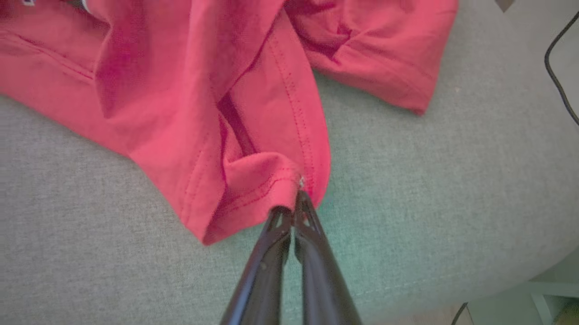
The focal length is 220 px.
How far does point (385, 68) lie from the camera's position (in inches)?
5.90

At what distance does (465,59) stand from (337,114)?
144 millimetres

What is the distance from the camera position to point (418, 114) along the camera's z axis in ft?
0.555

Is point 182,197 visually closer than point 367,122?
Yes

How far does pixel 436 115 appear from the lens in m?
0.171

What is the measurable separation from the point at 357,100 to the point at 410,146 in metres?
0.051

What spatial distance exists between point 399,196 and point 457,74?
128 millimetres

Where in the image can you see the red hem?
[275,186]

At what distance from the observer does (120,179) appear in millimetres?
134

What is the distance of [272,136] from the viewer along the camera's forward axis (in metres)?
0.135

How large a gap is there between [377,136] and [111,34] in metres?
0.179

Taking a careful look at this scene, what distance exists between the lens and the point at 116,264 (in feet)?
0.415

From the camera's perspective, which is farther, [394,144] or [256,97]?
[394,144]

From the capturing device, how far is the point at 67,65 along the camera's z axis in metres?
0.137

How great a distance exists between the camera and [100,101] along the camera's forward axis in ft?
0.443

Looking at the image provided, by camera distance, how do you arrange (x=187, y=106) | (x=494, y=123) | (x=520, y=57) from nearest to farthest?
(x=187, y=106)
(x=494, y=123)
(x=520, y=57)

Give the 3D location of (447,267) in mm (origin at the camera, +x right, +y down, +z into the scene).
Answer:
(118, 65, 163)

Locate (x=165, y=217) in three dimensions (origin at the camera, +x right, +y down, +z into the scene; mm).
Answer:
(-77, 23, 137)
